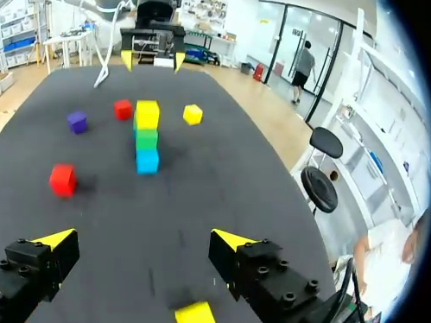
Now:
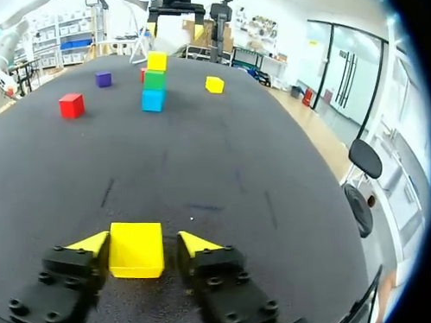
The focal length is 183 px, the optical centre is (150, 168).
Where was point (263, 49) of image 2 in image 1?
[212, 30]
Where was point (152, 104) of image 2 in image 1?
[148, 166]
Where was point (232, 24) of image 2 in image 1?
[180, 9]
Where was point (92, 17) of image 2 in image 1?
[35, 14]
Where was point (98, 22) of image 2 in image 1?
[40, 19]
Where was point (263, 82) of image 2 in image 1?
[212, 62]
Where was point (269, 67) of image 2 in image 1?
[218, 47]
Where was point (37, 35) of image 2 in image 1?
out of view
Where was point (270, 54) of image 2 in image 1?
[219, 35]
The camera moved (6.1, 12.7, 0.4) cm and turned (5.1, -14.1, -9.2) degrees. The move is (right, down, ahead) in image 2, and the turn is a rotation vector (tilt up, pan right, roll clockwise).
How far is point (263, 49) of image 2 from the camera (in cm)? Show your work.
Same point in image 1: (212, 30)
Lens distortion: too large to triangulate
Estimated depth ≈ 307.7 cm
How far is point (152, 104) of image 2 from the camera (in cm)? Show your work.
Same point in image 1: (148, 166)
Lens distortion: small
Without the rotation = (148, 166) rotated by (-5.1, 14.1, 9.2) degrees = (193, 186)
Disparity in y = 186 − 104 = 82 px
Pixels from centre = 186 − 168 = 18 px
Depth = (focal length × move down − pixels from centre × move ahead) ÷ disparity = (183 × 12.7 − 18 × 0.4) ÷ 82 = (2324.1 − 7.2) ÷ 82 = 2316.9 ÷ 82 = 28.3 cm
